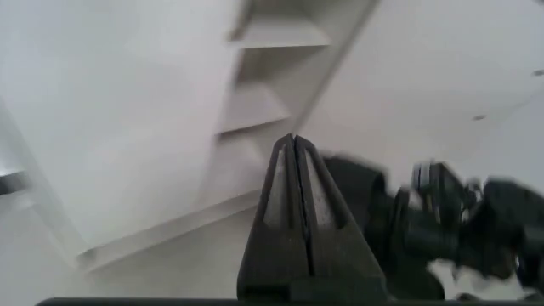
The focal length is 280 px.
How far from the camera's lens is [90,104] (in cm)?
22.6

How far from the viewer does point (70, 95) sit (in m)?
0.21

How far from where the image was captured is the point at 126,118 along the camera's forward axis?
0.26m

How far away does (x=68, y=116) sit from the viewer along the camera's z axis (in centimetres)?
22.3

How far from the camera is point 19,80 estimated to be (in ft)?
0.62

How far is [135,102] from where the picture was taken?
254mm

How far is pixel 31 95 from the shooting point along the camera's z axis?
0.20 meters

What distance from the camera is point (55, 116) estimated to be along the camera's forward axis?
0.716ft

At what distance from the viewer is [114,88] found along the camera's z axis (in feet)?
0.77
